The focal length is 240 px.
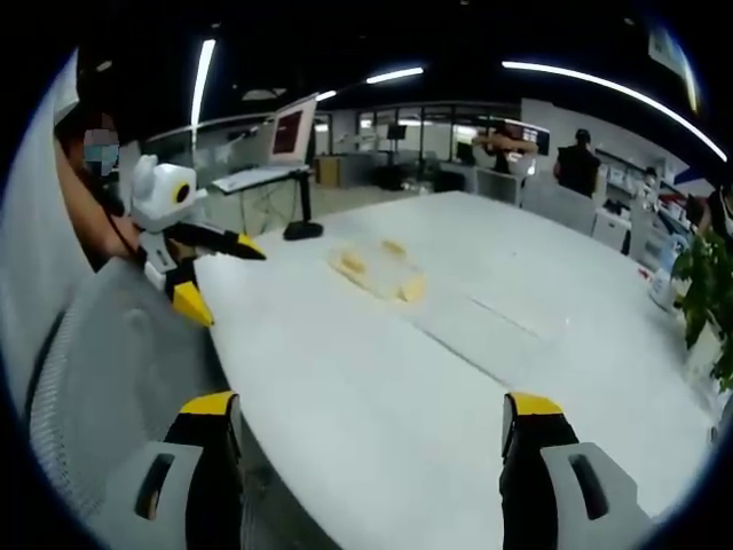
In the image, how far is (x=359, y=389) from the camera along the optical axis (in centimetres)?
22.7

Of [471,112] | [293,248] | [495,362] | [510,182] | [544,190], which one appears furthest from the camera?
[471,112]

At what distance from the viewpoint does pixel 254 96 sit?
3915mm

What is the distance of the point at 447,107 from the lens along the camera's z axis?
173.39 inches

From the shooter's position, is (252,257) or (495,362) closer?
(495,362)

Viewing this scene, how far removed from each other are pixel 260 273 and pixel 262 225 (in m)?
0.711

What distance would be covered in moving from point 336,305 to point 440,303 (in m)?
0.152

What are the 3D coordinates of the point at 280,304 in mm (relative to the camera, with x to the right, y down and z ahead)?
(-135, 34, 345)

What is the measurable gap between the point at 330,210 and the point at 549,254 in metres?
3.306

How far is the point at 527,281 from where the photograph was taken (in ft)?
1.306

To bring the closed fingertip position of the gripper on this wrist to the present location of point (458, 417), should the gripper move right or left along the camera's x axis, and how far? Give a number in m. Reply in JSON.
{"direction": "right", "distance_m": 0.073}

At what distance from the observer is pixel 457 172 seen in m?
3.914

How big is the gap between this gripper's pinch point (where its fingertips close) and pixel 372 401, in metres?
0.106

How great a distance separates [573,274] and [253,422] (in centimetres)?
65.5

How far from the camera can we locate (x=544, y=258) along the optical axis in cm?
49.2

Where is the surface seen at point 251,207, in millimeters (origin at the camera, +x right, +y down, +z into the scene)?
(-536, -333, 965)

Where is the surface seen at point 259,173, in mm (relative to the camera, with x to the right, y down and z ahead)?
(-358, -350, 670)

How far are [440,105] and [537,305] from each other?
6032 millimetres

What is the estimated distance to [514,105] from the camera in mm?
3656

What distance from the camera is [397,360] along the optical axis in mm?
259

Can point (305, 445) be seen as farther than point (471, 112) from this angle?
No

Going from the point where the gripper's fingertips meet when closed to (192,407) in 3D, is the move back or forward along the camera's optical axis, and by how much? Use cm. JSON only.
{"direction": "back", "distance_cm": 5.3}

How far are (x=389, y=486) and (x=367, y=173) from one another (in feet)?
17.885

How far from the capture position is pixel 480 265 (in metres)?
0.450

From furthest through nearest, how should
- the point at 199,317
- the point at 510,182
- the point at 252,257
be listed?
the point at 510,182 → the point at 252,257 → the point at 199,317

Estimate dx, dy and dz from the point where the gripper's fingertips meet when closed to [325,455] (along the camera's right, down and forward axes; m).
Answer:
(-0.049, 0.092, 0.037)

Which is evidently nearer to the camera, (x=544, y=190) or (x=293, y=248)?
(x=293, y=248)
